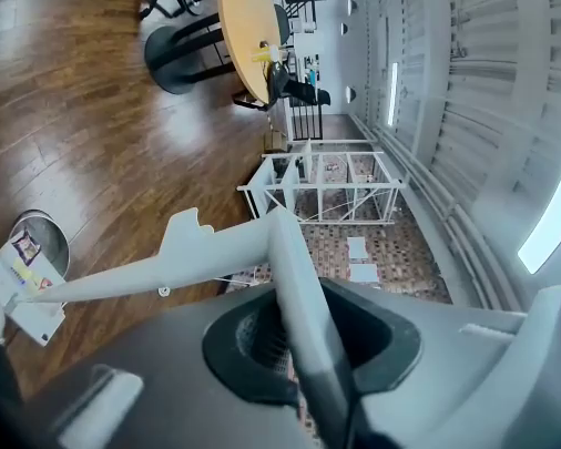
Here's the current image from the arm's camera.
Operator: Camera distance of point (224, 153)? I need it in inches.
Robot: 66.2 inches
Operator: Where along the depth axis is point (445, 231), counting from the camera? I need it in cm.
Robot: 151.1 centimetres
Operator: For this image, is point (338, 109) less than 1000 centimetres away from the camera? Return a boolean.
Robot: true
